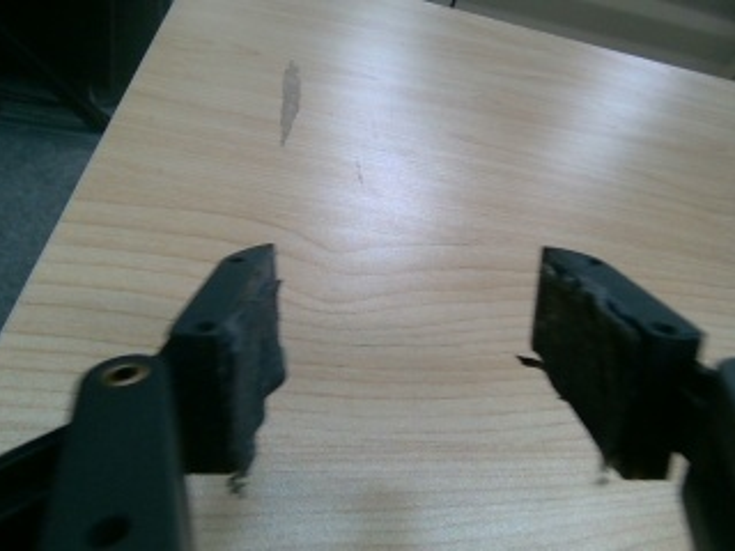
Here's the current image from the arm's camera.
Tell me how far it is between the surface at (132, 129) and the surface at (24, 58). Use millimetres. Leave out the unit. 1156
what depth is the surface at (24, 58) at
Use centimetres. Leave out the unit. 105.7
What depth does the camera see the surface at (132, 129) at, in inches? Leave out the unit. 7.6
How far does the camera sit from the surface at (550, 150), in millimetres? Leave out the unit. 302
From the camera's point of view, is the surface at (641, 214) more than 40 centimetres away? no
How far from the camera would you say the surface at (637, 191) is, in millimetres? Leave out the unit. 298
